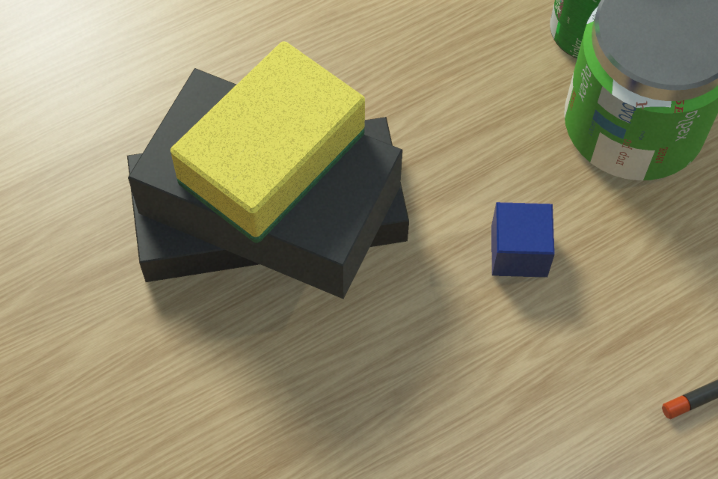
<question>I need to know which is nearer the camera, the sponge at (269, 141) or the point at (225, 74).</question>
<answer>the sponge at (269, 141)</answer>
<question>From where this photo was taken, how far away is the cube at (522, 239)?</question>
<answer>76.3 cm</answer>
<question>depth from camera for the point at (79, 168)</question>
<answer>82.0 cm</answer>
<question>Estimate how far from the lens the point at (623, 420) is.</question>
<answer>75.0 cm</answer>
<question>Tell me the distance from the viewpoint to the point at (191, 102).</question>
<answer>75.7 cm</answer>
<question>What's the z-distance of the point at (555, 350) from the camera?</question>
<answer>76.8 cm</answer>
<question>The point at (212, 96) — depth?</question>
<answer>75.9 cm</answer>
